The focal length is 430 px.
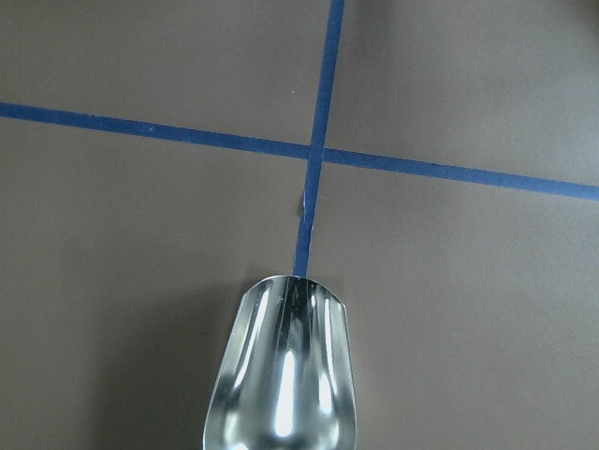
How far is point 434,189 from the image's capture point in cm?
31.6

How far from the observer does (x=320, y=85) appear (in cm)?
31.1

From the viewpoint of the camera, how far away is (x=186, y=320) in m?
0.31

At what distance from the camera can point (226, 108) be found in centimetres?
30.8

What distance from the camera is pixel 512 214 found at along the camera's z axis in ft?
1.04

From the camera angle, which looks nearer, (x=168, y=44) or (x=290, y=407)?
(x=290, y=407)

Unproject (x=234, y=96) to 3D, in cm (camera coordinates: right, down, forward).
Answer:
(-4.7, -9.1, 30.8)

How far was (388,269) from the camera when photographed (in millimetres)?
315

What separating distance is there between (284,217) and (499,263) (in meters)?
0.16

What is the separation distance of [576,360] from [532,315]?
0.159 ft

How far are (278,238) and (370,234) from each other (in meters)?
0.07

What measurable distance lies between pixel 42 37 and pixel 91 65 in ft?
0.13

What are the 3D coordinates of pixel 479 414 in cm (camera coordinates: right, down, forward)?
(13.2, 14.1, 31.9)

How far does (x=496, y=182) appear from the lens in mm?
318

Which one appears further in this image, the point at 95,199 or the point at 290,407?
the point at 95,199

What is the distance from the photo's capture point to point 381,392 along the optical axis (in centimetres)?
31.6

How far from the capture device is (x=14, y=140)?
302mm

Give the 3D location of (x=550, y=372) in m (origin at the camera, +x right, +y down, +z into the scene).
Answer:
(0.186, 0.111, 0.321)

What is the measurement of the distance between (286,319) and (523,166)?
20.5 centimetres

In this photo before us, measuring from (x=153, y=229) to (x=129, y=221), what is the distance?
17 millimetres

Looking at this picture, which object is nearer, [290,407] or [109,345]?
[290,407]
